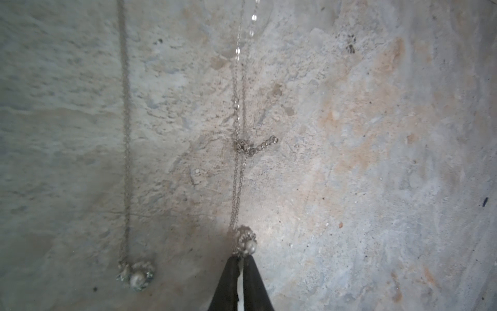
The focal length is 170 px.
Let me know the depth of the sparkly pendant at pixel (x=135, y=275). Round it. It's 3 in away.
